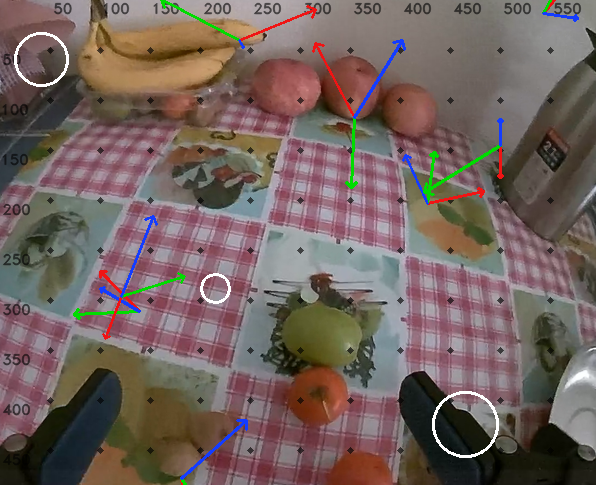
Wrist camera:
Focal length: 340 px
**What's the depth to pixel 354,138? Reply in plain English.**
As far as I can tell, pixel 354,138 is 37.4 centimetres from the camera.

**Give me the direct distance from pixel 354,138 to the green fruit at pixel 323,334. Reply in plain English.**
Measured point to point, pixel 354,138 and the green fruit at pixel 323,334 are 25.3 centimetres apart.

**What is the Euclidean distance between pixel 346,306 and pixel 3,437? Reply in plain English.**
A string stretched from pixel 346,306 to pixel 3,437 would measure 28.2 centimetres.

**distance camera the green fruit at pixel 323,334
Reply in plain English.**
From the viewpoint of this photo, the green fruit at pixel 323,334 is 19.9 centimetres away.

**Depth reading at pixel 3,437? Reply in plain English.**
Looking through the camera, pixel 3,437 is about 13.8 centimetres away.

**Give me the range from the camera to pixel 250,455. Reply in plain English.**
From the lens, pixel 250,455 is about 17.7 centimetres away.

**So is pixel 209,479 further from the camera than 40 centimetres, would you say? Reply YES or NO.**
NO

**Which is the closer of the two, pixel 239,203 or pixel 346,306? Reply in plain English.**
Between pixel 239,203 and pixel 346,306, the one that comes first in depth is pixel 346,306.

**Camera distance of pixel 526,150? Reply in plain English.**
In this image, the depth of pixel 526,150 is roughly 33.1 centimetres.

